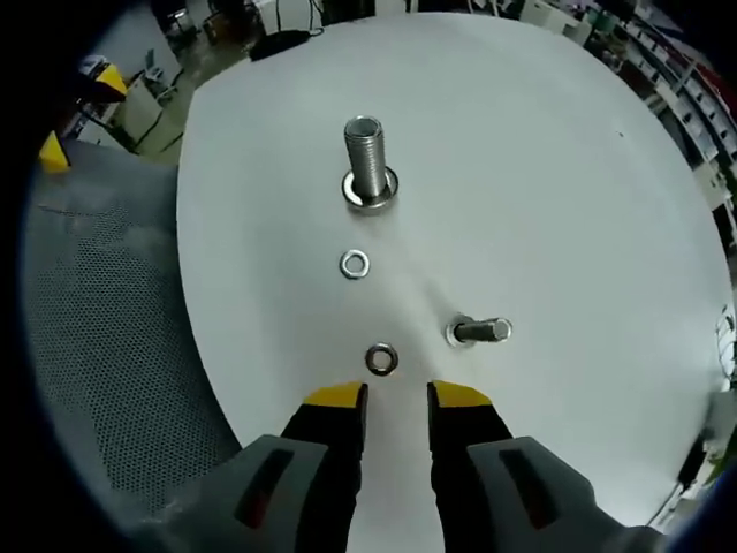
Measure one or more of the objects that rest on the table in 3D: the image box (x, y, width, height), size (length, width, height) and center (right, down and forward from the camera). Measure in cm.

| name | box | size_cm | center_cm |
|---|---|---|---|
| silver metal bolt | [454, 318, 58, 24] | [1.0, 0.9, 6.1] | [5.1, 2.7, 10.8] |
| silver metal bolt | [342, 115, 56, 99] | [3.4, 2.6, 6.7] | [-0.2, -5.6, 13.1] |

